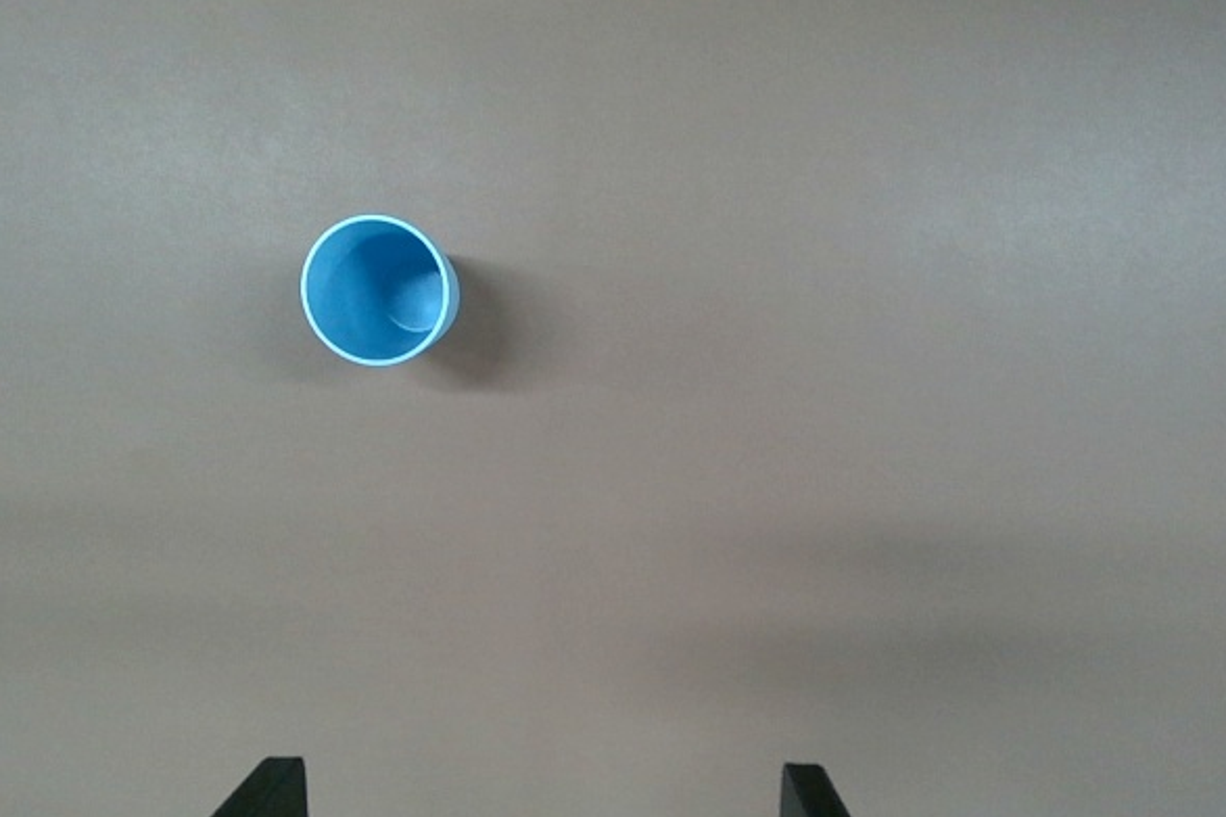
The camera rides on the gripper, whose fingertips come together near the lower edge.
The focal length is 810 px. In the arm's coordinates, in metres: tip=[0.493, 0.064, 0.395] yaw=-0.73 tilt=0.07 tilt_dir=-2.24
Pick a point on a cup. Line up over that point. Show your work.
Cup: at (379, 283)
Spot straight below the gripper: (580, 467)
Gap right in the picture ≈ -0.126 m
Gap up in the picture ≈ 0.124 m
Picture right, in the arm's axes = (cos(yaw), sin(yaw)) = (cos(-0.73), sin(-0.73)) = (0.745, -0.667)
Picture up, in the arm's axes = (-sin(yaw), cos(yaw)) = (0.667, 0.745)
Move = gap right × picture right + gap up × picture up = -0.126 × (0.745, -0.667) + 0.124 × (0.667, 0.745) = (-0.011, 0.176) m
New position = tip + move = (0.493, 0.064) + (-0.011, 0.176) = (0.482, 0.240) m
Distance to move = √((-0.011)² + 0.176²) = 0.176 m
Already lined up (within 0.02 m)? 0.176 ≥ 0.02, so no
